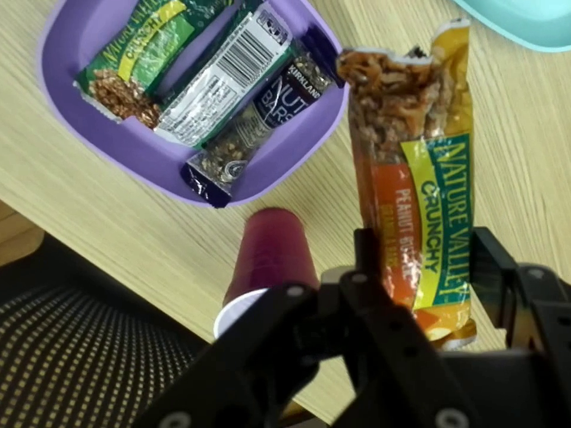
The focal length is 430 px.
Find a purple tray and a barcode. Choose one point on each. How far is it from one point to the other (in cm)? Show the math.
Purple tray: pixel (84, 22), depth ≈ 29.2 cm
Barcode: pixel (245, 60), depth ≈ 29.6 cm
Difference in the image plane ≈ 11.0 cm
Depth difference = 29.6 - 29.2 = 0.4 cm
Total distance = √(difference in the image plane² + depth difference²) = √(11.0² + 0.4²) = 11.0 cm
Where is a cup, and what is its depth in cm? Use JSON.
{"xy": [275, 260], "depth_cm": 34.4}
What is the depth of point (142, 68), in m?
0.287
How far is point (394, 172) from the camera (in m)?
0.145
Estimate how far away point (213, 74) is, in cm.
29.8
